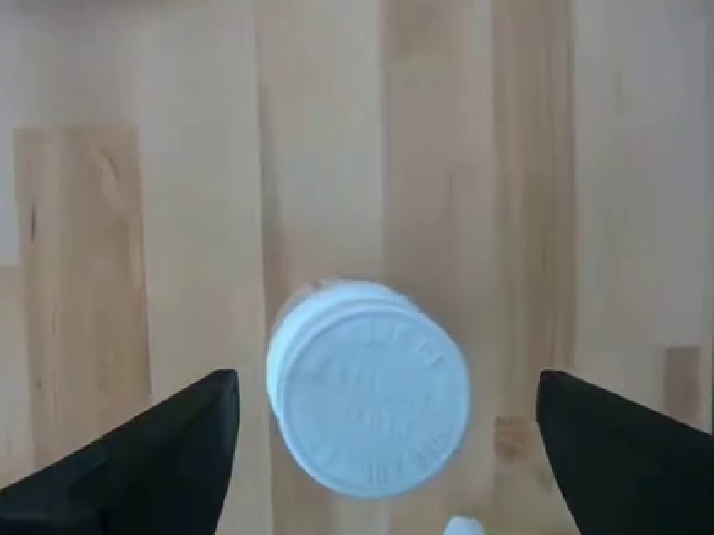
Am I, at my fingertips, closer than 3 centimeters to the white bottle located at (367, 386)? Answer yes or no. Yes
